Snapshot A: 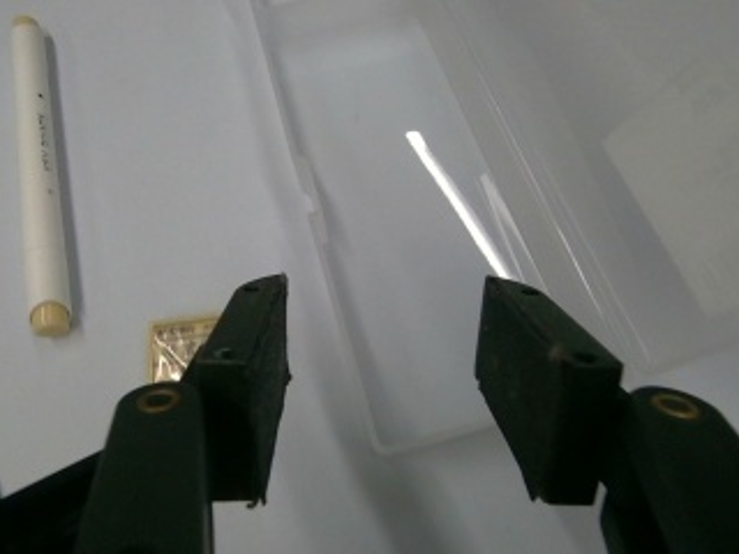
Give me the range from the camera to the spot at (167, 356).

14.5 cm.

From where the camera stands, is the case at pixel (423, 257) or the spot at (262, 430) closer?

The spot at (262, 430).

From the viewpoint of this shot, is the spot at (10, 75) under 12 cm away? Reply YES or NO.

NO.

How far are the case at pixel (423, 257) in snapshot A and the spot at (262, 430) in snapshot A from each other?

10.4 cm.

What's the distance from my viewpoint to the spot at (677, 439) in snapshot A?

6.3 cm.

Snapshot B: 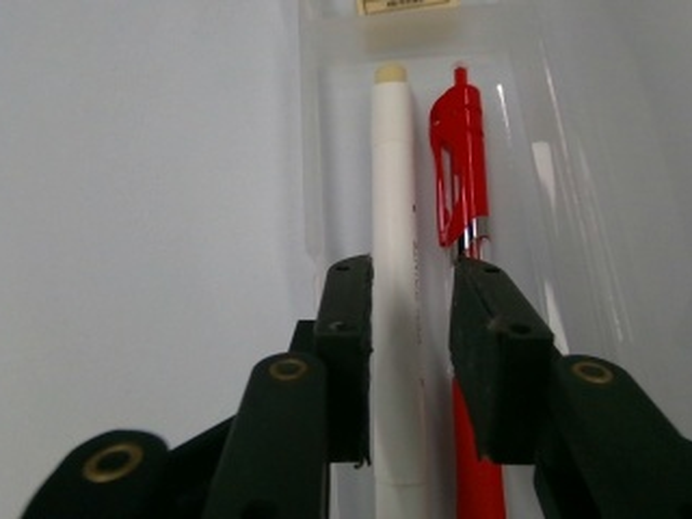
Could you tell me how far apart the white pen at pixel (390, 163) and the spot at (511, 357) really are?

8.6 cm.

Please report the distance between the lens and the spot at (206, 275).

14.2 cm.

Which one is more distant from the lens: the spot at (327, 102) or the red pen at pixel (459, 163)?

The spot at (327, 102).

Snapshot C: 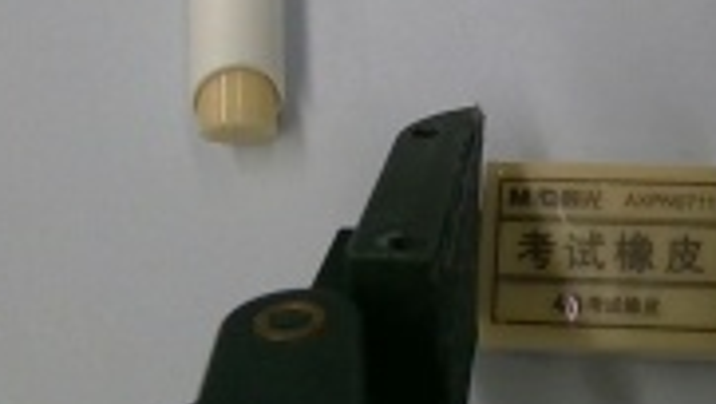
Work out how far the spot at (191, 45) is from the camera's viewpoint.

12.4 cm.

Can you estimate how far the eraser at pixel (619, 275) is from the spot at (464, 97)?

4.6 cm.

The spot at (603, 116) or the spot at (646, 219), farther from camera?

The spot at (603, 116).

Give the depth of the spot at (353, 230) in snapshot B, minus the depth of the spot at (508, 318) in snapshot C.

5.3 cm.

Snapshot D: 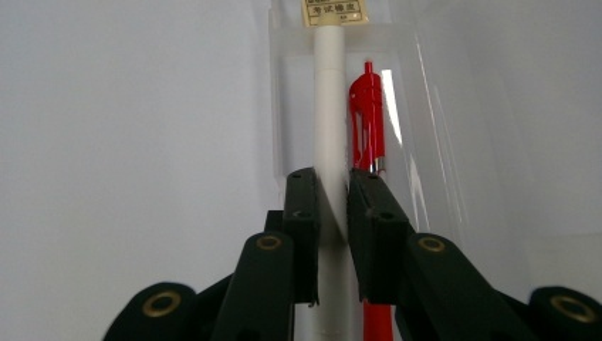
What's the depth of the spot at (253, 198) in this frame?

14.5 cm.

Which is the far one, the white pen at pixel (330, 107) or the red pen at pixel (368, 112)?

The red pen.

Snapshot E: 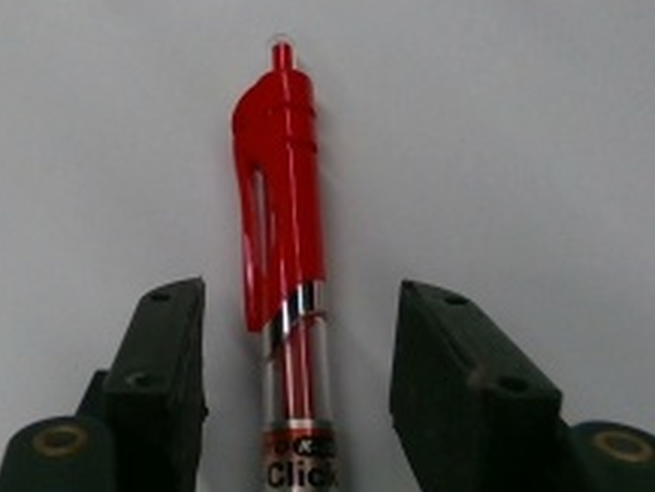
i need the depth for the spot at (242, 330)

11.8 cm.

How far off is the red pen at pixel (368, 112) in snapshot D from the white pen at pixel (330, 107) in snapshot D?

5.7 cm.

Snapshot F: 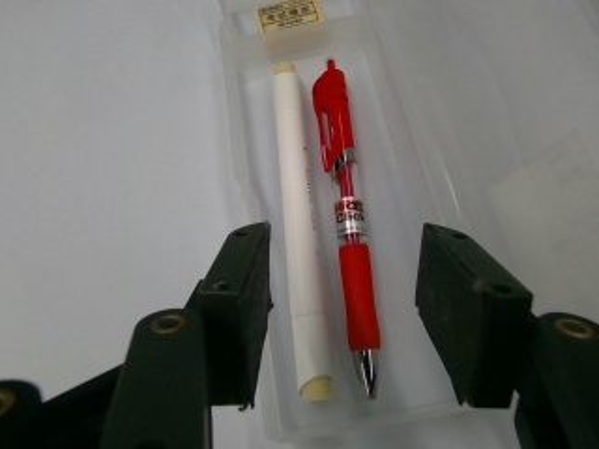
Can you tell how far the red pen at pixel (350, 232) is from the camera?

15.6 cm.

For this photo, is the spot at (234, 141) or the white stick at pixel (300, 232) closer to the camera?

The white stick at pixel (300, 232).

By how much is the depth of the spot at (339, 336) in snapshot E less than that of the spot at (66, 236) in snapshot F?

6.2 cm.

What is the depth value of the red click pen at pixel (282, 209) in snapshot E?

11.7 cm.

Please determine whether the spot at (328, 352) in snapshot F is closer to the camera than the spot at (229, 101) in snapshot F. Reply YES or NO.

YES.

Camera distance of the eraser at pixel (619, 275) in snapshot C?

8.2 cm.

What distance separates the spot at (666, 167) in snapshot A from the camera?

12.9 cm.

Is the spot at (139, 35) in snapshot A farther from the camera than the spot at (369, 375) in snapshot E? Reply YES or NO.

YES.

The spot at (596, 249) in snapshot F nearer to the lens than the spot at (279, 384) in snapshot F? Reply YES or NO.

YES.

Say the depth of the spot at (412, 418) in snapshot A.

14.9 cm.

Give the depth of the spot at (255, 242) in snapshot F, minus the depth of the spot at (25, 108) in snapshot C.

-4.7 cm.

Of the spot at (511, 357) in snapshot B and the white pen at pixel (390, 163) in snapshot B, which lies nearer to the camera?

The spot at (511, 357) in snapshot B.

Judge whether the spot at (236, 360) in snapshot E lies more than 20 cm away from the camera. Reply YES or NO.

NO.

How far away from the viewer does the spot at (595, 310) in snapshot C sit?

8.3 cm.

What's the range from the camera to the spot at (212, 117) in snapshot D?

15.7 cm.

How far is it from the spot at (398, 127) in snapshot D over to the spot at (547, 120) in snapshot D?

7.8 cm.

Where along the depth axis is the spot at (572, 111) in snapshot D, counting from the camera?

16.0 cm.

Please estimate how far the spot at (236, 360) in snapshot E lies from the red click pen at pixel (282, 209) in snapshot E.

2.8 cm.

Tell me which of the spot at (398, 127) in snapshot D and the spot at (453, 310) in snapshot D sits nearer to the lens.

The spot at (453, 310) in snapshot D.

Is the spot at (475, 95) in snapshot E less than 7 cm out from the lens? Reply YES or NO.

NO.

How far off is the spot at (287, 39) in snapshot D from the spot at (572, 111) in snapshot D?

15.5 cm.

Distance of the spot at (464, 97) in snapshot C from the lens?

12.1 cm.

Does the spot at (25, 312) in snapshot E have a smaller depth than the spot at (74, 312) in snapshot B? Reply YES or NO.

YES.

